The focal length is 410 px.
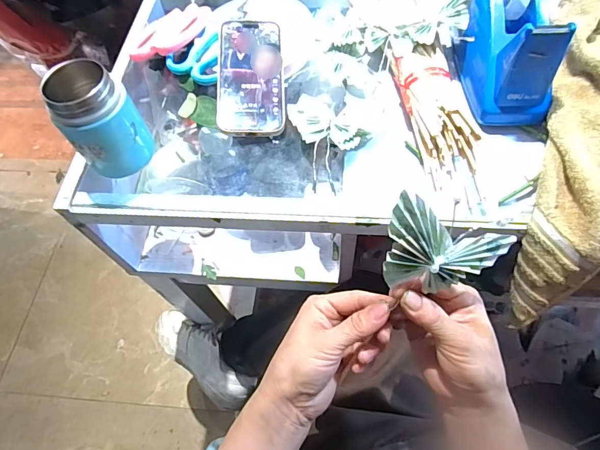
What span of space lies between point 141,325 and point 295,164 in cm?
90.5

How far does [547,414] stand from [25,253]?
1458 mm

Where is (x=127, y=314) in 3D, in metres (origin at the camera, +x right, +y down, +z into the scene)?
(-0.494, 0.257, 1.165)

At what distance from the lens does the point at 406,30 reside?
0.452m

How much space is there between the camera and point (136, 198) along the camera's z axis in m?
0.424

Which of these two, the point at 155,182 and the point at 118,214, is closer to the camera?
the point at 118,214

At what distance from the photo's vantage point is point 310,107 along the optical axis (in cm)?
44.6

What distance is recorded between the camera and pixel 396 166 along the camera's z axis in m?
0.421

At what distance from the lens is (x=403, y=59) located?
0.453 metres

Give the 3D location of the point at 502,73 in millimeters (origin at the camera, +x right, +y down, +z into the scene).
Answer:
(196, -147, 392)

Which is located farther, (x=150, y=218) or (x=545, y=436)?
(x=545, y=436)

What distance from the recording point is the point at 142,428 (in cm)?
101.5

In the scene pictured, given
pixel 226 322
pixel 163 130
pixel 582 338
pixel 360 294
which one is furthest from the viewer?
pixel 582 338

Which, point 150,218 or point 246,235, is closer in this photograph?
point 150,218

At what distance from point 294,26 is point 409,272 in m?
0.380

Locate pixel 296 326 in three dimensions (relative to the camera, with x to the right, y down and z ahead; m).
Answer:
(-0.003, 0.082, 0.326)

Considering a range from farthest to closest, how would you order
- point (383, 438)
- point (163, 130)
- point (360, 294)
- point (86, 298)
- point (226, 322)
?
point (86, 298) → point (226, 322) → point (163, 130) → point (383, 438) → point (360, 294)

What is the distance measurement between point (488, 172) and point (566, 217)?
0.079 metres

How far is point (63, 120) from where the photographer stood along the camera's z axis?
365 millimetres

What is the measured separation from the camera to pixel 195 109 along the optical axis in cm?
47.6

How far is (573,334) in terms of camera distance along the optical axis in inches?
38.19

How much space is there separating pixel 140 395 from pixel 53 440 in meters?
0.228

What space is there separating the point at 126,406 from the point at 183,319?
43.9 centimetres
